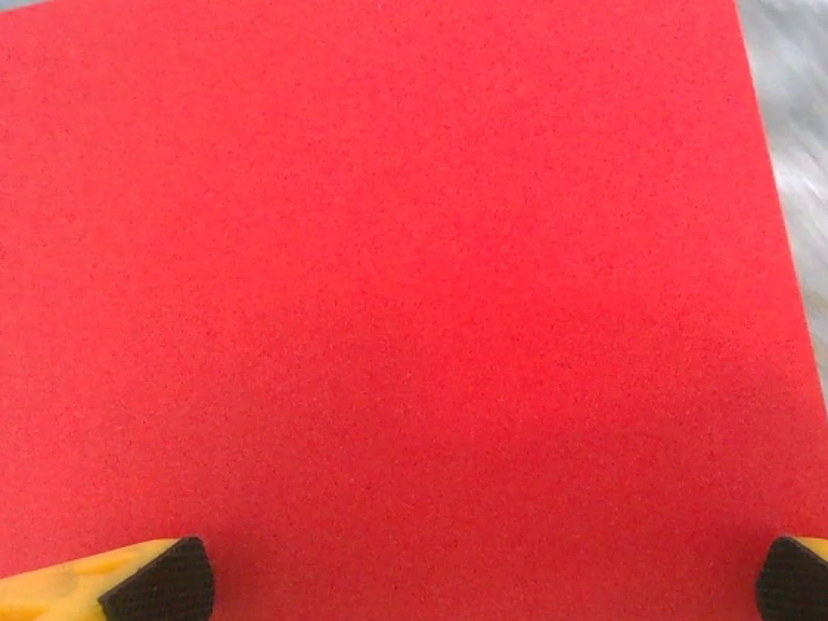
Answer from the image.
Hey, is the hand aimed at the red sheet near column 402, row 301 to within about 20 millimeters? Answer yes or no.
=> No.
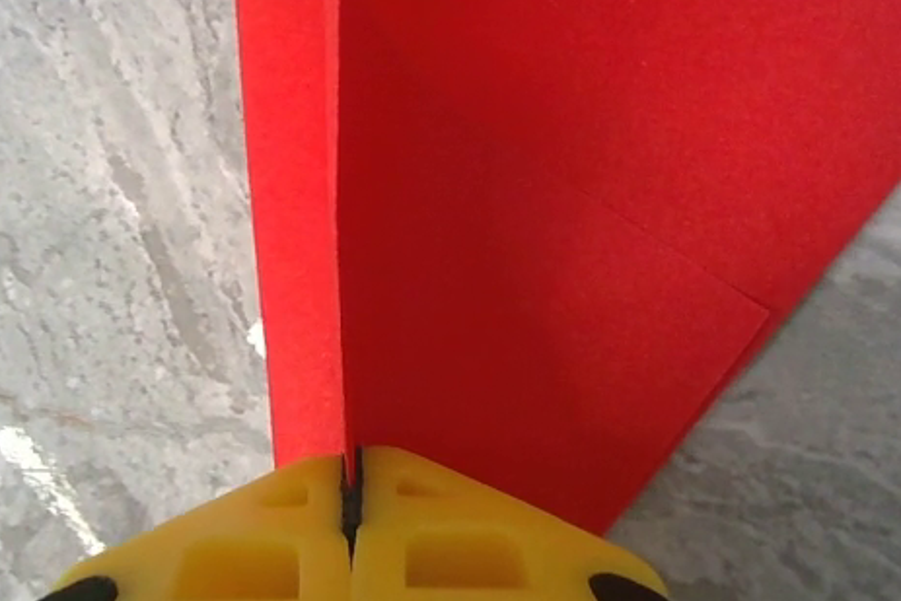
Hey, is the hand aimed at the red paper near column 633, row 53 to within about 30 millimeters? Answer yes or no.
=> No.
